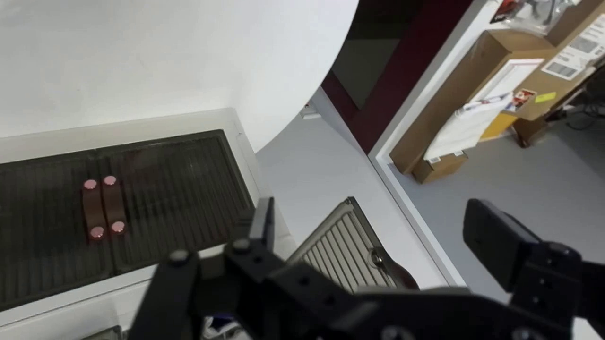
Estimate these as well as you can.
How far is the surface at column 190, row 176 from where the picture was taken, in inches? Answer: 20.6 inches
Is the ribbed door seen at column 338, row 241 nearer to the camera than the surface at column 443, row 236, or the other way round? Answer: The ribbed door seen at column 338, row 241
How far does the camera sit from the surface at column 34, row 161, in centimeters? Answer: 47.9 centimeters
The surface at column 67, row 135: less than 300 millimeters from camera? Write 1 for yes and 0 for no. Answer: 0
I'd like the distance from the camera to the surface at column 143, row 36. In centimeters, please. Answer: 42.8 centimeters
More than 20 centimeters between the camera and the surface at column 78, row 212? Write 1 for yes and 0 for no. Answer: 1
